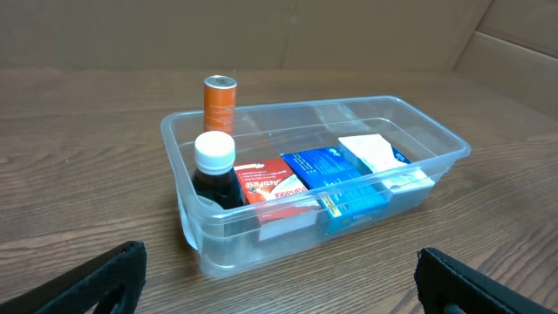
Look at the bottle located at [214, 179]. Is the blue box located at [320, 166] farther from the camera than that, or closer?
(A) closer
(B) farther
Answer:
(B)
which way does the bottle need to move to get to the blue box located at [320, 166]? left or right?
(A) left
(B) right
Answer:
(B)
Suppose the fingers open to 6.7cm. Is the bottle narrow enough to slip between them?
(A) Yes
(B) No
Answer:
(A)
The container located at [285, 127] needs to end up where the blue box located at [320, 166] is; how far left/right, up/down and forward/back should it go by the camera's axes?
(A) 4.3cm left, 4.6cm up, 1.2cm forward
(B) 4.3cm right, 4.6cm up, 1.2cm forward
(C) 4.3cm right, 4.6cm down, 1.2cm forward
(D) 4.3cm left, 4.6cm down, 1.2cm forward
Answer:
(C)
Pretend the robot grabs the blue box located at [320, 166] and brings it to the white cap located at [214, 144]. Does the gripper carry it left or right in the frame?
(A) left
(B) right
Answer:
(A)
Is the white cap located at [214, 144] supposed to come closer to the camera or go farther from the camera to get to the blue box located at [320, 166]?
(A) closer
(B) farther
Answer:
(B)
